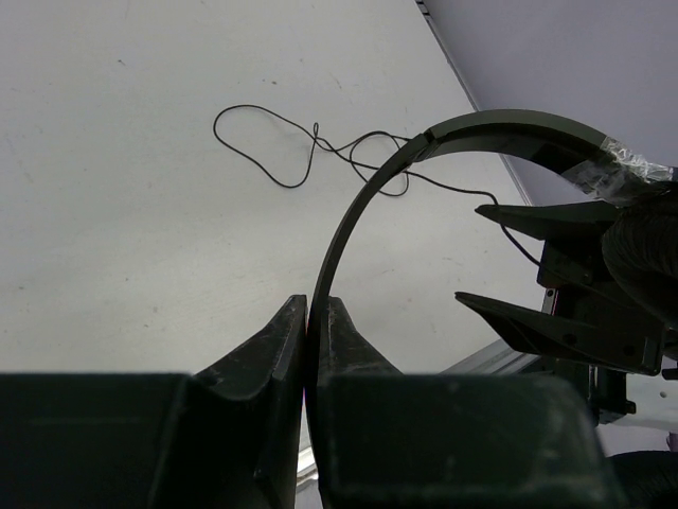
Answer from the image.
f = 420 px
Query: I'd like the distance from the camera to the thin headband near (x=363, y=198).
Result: Looks like 5.1 in.
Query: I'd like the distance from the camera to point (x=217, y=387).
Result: Looks like 2.7 in.
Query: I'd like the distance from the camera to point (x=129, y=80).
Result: Looks like 20.8 in.
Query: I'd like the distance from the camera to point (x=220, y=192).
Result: Looks like 20.8 in.
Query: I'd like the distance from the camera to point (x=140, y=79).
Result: Looks like 21.1 in.
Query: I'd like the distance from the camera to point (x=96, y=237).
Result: Looks like 17.8 in.
